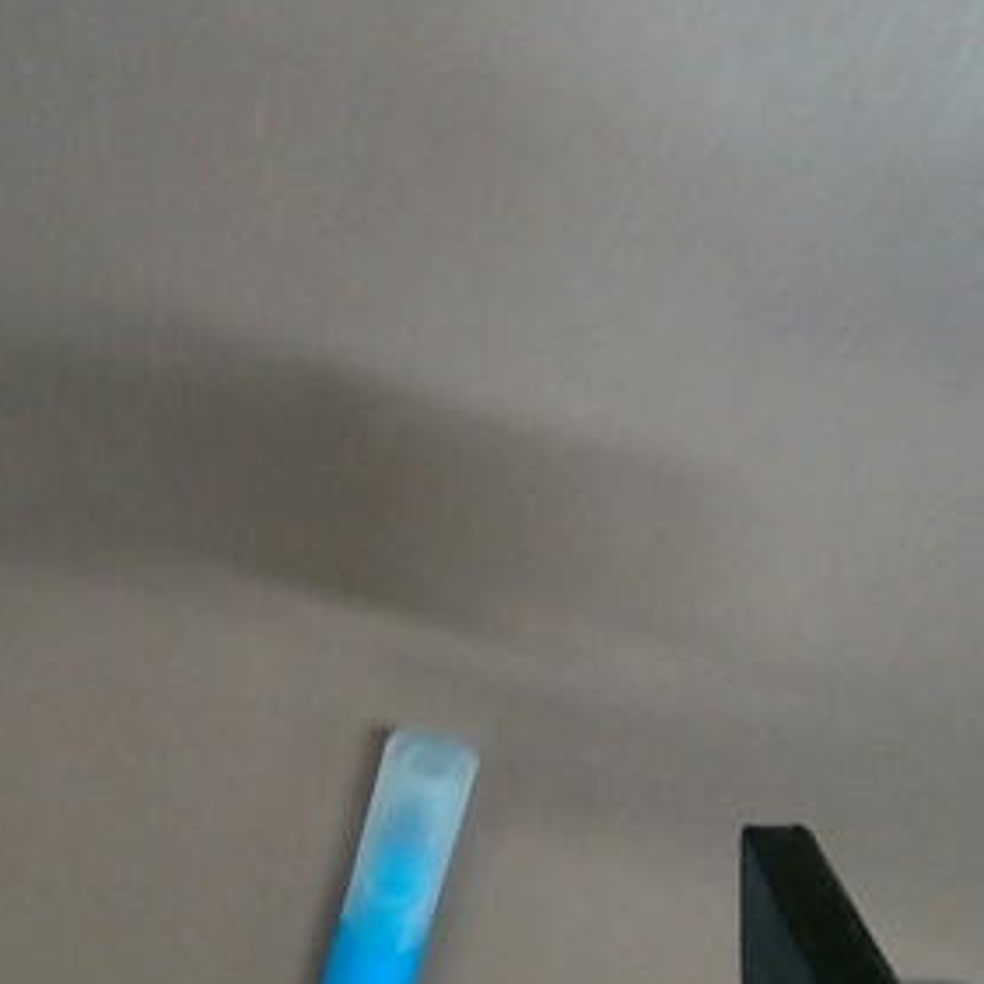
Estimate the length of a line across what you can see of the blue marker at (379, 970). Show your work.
Physical span: about 1.5 cm
Endpoints: (330, 957), (415, 981)
Span in pixels = sqrt((415 - 330)^2 + (981 - 957)^2) = 88 px
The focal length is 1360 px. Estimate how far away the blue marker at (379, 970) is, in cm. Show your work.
Distance = focal length * physical span / span in pixels = 1360 * 1.5 / 88 = 23.2 cm
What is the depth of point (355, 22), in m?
0.19
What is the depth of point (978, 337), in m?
0.20
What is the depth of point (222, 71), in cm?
19.6
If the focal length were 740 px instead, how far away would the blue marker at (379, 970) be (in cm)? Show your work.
Distance = focal length * physical span / span in pixels = 740 * 1.5 / 88 = 12.6 cm
